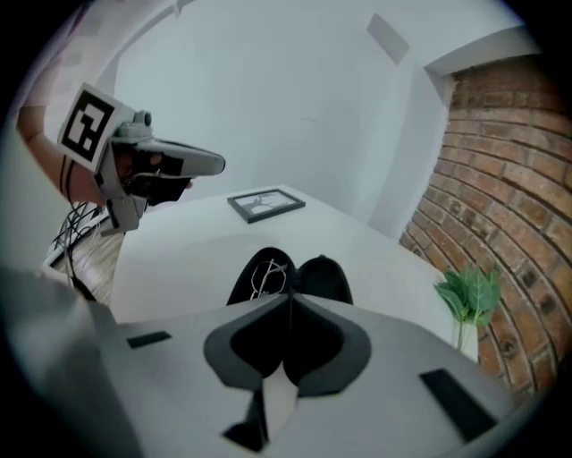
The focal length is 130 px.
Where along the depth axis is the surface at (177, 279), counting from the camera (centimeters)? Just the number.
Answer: 16.5
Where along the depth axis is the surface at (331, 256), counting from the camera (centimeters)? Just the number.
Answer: 25.4
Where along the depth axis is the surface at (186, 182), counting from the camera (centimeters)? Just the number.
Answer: 14.9
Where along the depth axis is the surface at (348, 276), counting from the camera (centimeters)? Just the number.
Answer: 21.6
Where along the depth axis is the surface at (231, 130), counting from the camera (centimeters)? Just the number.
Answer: 58.2
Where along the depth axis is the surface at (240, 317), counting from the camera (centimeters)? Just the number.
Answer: 6.7
